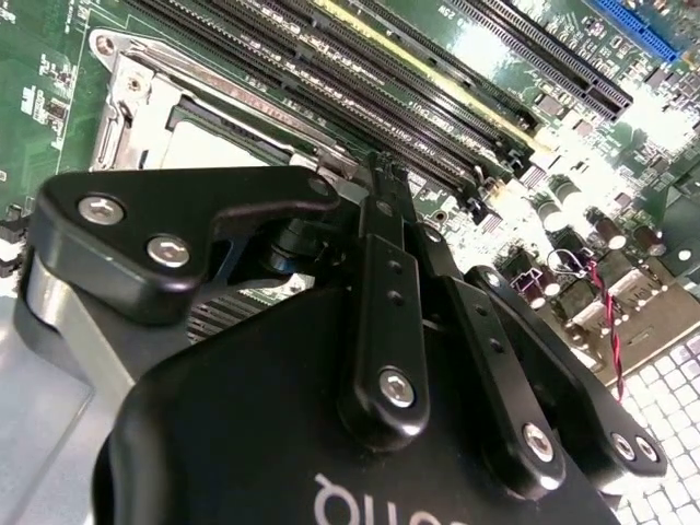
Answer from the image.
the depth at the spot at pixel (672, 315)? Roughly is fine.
About 0.16 m.
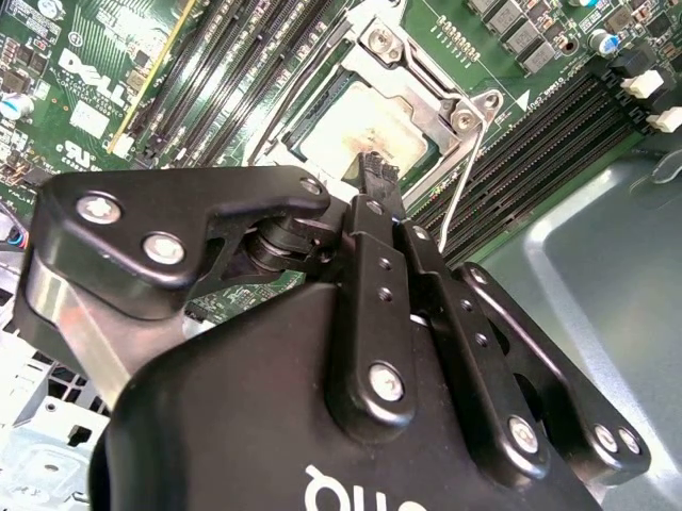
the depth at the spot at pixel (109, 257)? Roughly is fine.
About 0.07 m.
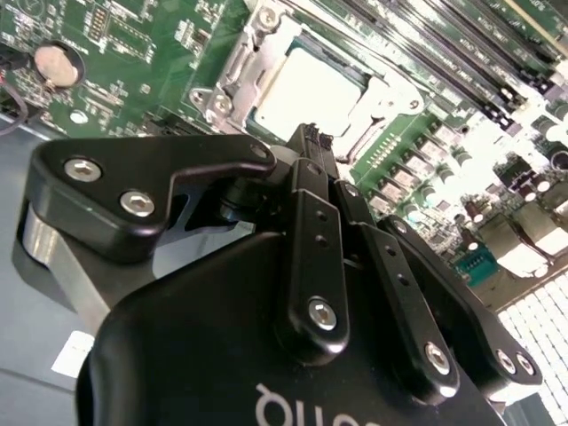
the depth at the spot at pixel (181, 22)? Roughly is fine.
About 0.16 m.
